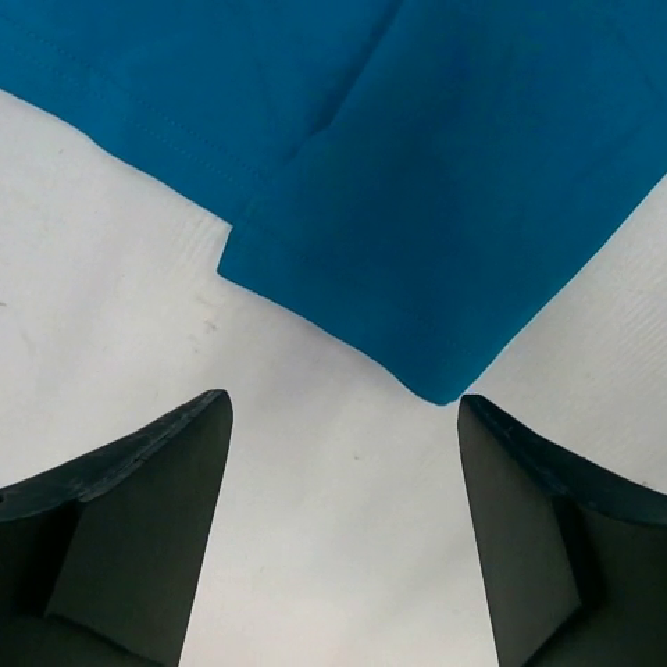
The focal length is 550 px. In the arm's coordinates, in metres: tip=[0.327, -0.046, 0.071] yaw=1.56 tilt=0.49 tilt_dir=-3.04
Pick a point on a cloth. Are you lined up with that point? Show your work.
Cloth: at (495, 132)
Spot straight below the gripper: (358, 330)
Offset right in the image: about 0.042 m
Offset up in the image: about 0.068 m
Image right, in the arm's axes = (cos(yaw), sin(yaw)) = (cos(1.56), sin(1.56)) = (0.011, 1.000)
Image up, in the arm's axes = (-sin(yaw), cos(yaw)) = (-1.000, 0.011)
Move = offset right * image right + offset up * image up = 0.042 * (0.011, 1.000) + 0.068 * (-1.000, 0.011) = (-0.068, 0.043) m
New position = tip + move = (0.327, -0.046) + (-0.068, 0.043) = (0.259, -0.003) m
Length of the move = sqrt((-0.068)^2 + 0.043^2) = 0.080 m
Lined up (within 0.02 m)? 0.080 >= 0.02, so no
